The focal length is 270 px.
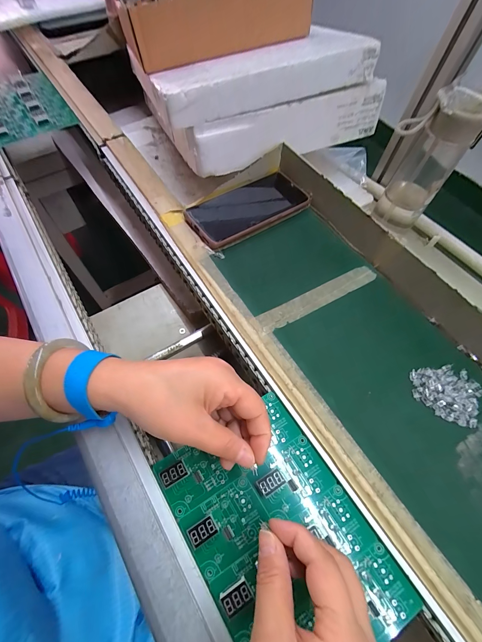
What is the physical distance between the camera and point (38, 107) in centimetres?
56.1

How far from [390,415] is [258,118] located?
39.8cm

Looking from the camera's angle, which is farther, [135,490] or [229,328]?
[229,328]

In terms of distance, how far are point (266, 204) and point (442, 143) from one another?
0.826ft

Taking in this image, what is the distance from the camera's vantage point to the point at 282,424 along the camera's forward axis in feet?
0.845

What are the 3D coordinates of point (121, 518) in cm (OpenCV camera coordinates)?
(-10.0, 16.8, 19.6)

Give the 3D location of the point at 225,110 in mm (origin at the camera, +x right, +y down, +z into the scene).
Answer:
(-23, -252, 377)

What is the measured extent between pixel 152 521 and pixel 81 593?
0.156 m

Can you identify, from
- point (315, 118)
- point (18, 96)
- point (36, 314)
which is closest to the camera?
point (36, 314)

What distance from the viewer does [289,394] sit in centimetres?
26.3

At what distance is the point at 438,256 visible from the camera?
547 millimetres

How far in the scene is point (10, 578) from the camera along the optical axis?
0.163 metres

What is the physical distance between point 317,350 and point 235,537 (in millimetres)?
191

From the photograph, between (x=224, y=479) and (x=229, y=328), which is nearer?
(x=224, y=479)

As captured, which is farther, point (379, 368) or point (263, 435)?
point (379, 368)

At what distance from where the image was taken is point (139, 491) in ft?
0.683

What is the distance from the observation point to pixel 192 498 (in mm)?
216

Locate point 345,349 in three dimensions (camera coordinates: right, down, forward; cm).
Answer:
(10.9, 3.6, 29.2)

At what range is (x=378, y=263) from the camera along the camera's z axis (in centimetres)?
36.1

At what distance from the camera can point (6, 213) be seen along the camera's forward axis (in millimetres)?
389

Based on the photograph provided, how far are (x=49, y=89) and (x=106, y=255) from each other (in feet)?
1.548

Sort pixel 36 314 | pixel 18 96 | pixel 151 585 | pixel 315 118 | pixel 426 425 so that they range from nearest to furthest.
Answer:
1. pixel 151 585
2. pixel 426 425
3. pixel 36 314
4. pixel 315 118
5. pixel 18 96

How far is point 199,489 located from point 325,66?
50.3 centimetres
